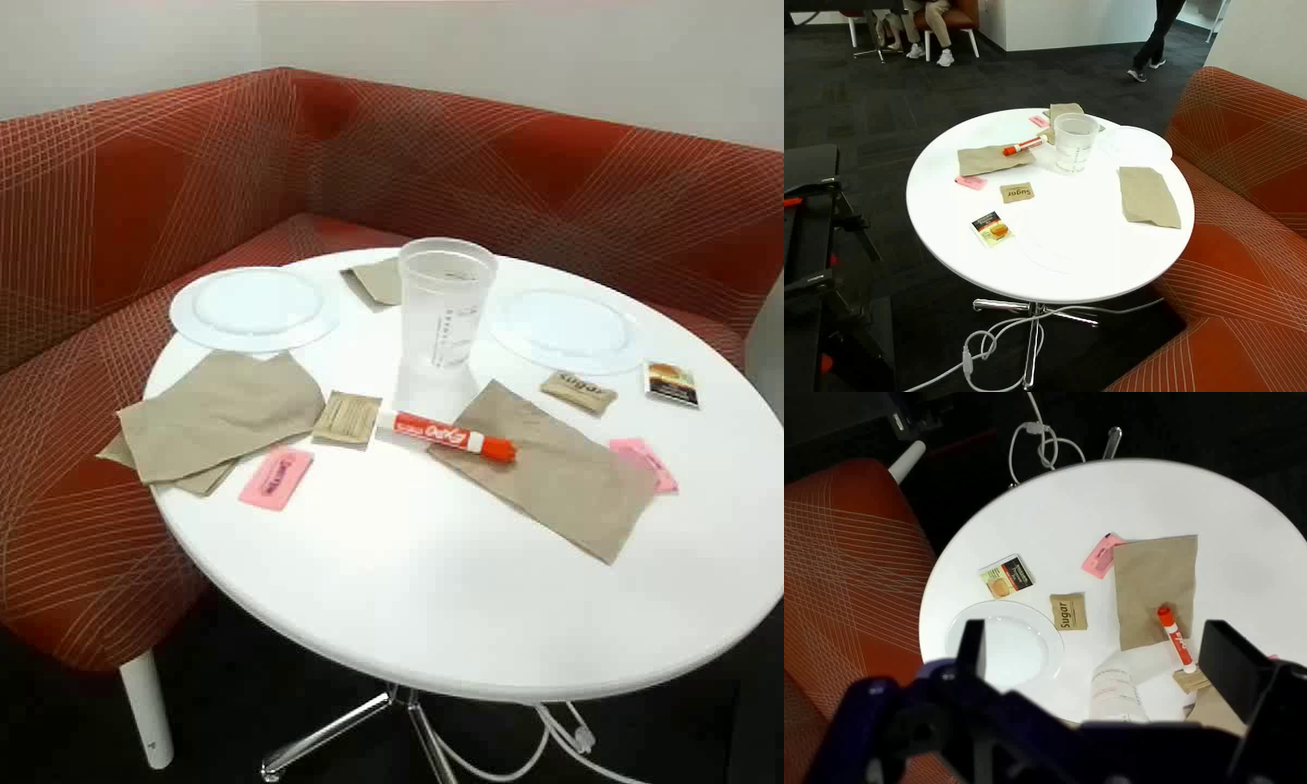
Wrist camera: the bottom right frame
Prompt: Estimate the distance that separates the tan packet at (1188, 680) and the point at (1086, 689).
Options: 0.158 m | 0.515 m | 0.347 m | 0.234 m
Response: 0.158 m

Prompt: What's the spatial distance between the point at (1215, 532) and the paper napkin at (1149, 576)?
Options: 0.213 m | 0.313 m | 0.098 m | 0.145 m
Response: 0.098 m

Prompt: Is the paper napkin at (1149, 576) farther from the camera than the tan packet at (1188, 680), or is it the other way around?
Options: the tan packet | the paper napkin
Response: the tan packet

